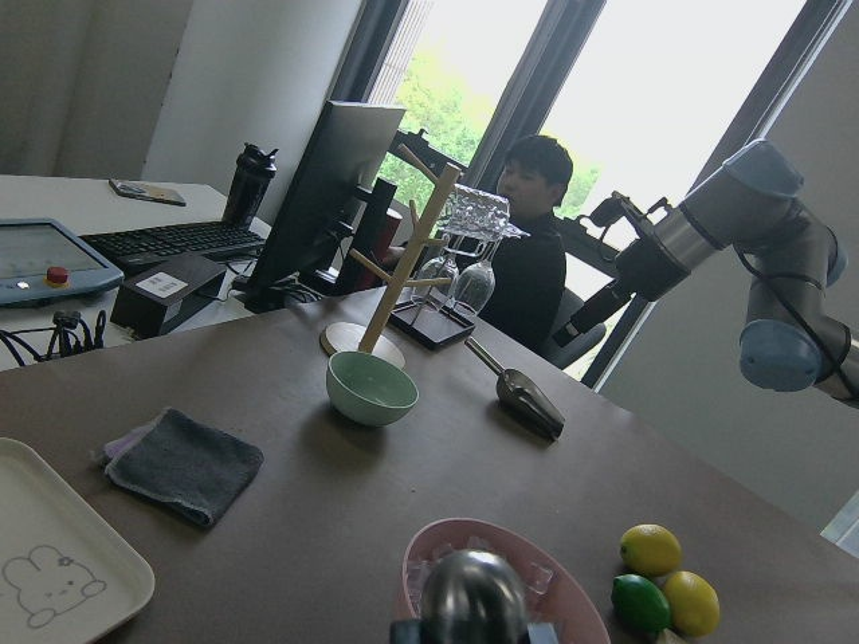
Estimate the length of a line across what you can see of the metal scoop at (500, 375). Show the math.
True size ≈ 23.0 cm
Opposite edges: (465, 342), (560, 432)
Apparent size = √((560 − 465)² + (432 − 342)²) = 131 px
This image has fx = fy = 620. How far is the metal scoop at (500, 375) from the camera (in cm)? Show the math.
Distance = focal length × true size / apparent size = 620 × 23.0 / 131 = 108.9 cm
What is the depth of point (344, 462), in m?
0.762
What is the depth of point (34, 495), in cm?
52.6
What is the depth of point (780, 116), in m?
2.041
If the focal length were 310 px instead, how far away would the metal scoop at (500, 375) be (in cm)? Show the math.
Distance = focal length × true size / apparent size = 310 × 23.0 / 131 = 54.4 cm
